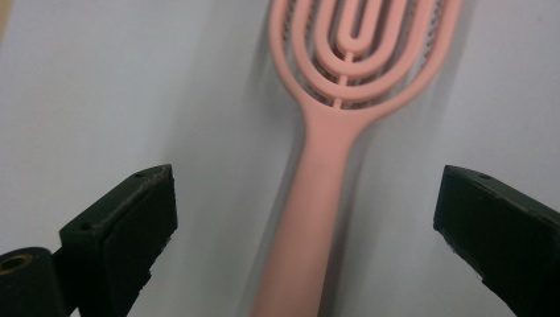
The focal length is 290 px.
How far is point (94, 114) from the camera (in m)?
0.189
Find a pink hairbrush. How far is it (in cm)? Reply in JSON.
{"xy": [358, 49], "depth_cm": 11.8}
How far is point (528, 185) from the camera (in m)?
0.125
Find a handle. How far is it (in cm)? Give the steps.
Position in the image: (288, 296)
Edge pixels: (281, 217), (331, 232)
Apparent size = sqrt((331 - 281)**2 + (232 - 217)**2) = 52 px
Real size ~ 2.3 cm
Depth = focal length * real size / apparent size = 290 * 2.3 / 52 = 12.8 cm
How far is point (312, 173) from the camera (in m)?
0.125
